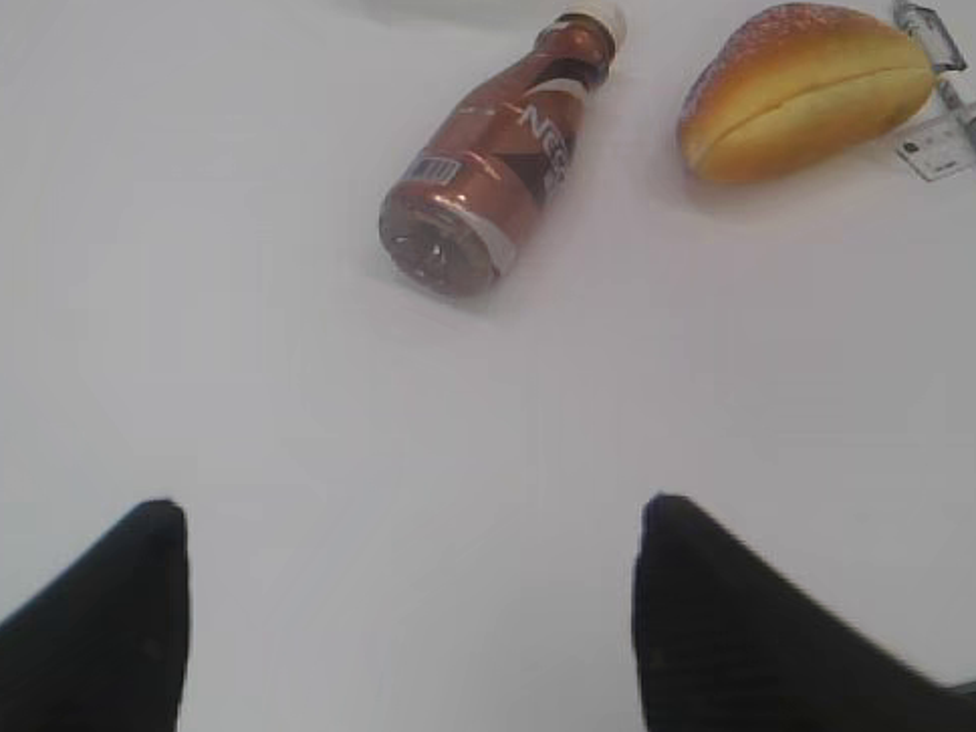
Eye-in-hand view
the bread physical width:
3 in
real length of the bread:
4 in
